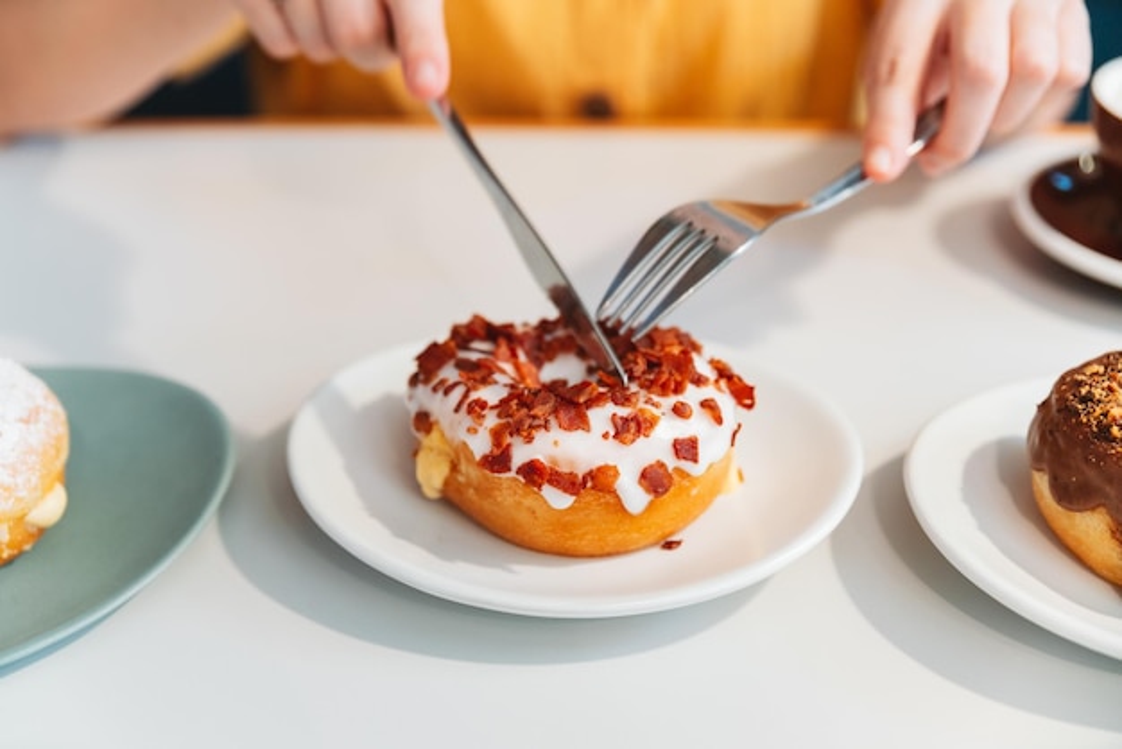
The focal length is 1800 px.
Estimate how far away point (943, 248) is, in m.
0.679
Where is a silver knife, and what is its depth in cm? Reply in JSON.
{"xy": [533, 248], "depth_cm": 54.6}
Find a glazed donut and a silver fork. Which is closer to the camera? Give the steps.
Glazed donut: at (576, 434), depth ≈ 47.7 cm
Silver fork: at (716, 242), depth ≈ 54.6 cm
Compare the depths: 47.7 < 54.6
Answer: glazed donut
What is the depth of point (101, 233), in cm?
68.9
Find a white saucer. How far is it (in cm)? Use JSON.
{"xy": [526, 581], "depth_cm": 47.8}
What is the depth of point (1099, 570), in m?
0.478
